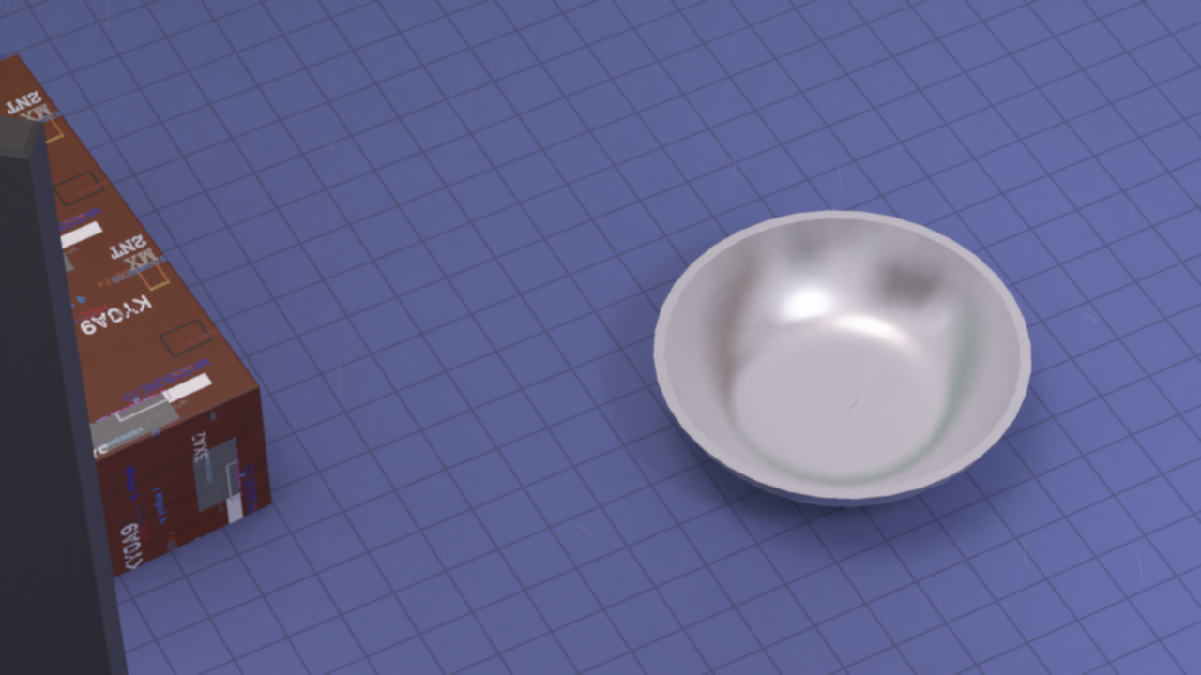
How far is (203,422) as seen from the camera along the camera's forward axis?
1.13 meters

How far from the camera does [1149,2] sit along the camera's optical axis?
129.9cm

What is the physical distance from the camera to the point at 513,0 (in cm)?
130.1

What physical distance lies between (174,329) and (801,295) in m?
0.18

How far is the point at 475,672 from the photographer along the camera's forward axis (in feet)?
3.73

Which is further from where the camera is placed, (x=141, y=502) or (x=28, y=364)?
(x=141, y=502)

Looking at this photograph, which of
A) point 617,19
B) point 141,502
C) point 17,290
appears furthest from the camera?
point 617,19

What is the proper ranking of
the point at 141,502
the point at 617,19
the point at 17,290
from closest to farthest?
the point at 17,290 < the point at 141,502 < the point at 617,19

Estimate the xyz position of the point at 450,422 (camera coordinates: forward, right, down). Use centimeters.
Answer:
(119.3, -4.2, 2.4)

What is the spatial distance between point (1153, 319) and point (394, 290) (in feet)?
0.72

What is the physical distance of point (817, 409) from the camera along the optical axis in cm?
119.0

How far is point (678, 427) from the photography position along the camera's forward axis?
1191mm

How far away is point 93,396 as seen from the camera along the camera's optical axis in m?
1.13

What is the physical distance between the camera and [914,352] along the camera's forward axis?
1202 millimetres

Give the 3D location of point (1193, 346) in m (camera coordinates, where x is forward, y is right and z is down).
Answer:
(1.209, 0.170, 0.003)

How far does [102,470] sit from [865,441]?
21.6 cm

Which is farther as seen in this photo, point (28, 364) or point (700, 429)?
point (700, 429)

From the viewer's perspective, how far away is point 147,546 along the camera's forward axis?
1155 mm

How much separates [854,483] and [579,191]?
5.42 inches

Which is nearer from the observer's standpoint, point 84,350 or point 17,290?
point 17,290

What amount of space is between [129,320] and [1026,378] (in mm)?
247

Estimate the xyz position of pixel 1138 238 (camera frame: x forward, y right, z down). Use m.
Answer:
(1.236, 0.158, -0.029)

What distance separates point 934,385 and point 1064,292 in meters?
0.06
